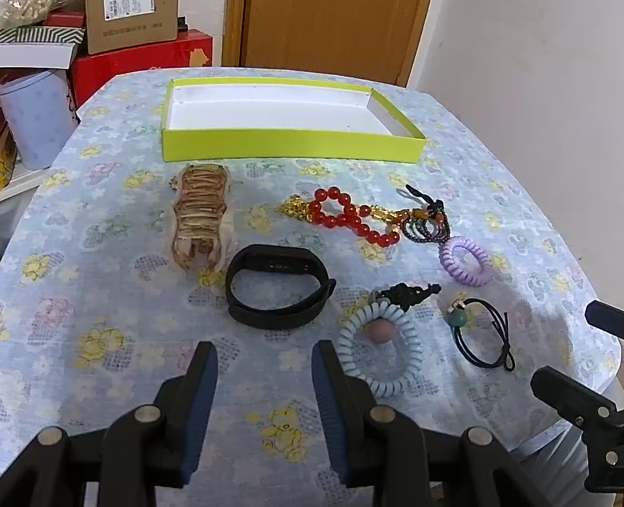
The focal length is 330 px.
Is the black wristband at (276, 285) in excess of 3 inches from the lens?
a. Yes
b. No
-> a
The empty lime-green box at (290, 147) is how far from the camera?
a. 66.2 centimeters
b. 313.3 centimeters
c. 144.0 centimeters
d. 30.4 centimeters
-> d
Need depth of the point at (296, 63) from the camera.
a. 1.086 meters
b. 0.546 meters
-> a
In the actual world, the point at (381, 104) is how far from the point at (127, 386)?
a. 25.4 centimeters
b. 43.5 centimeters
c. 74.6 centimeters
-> b
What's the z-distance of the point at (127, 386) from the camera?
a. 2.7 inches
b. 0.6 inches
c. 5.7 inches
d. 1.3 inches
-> c
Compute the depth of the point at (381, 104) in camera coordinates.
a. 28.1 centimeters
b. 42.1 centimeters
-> b
